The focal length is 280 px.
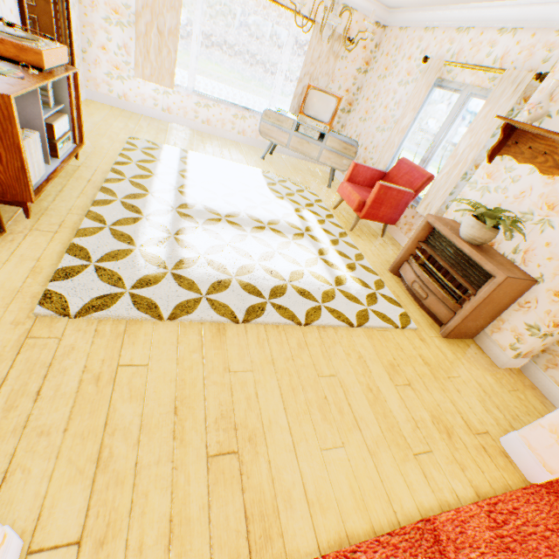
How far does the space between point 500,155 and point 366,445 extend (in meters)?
3.45

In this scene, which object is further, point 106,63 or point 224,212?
point 106,63

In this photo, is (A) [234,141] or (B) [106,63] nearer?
(B) [106,63]

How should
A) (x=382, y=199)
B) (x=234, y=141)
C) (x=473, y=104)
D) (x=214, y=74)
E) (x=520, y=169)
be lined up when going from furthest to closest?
(x=214, y=74) > (x=473, y=104) > (x=234, y=141) > (x=382, y=199) > (x=520, y=169)

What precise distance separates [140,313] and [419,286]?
120 inches

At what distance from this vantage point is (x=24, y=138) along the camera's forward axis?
2285 mm

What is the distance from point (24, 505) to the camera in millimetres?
1161

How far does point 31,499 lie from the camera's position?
1.18 m

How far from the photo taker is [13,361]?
5.10 ft

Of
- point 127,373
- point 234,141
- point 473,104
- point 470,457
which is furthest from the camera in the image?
point 473,104

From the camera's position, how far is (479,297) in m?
2.76

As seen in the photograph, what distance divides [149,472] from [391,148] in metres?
5.69

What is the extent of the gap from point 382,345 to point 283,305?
1.02 m

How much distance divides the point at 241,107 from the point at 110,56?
8.27 ft

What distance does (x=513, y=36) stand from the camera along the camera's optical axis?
3.50m

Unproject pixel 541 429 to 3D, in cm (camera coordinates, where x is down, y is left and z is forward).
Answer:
(107, -188, 200)

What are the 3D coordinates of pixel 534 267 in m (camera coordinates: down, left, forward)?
(-0.12, -2.55, 2.80)

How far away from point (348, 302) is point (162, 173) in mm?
3094

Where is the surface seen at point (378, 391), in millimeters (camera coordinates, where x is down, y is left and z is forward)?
(892, -788, 2221)

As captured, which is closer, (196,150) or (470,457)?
(470,457)

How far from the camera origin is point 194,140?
222 inches

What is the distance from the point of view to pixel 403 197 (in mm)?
4277

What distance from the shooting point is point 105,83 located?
537 cm
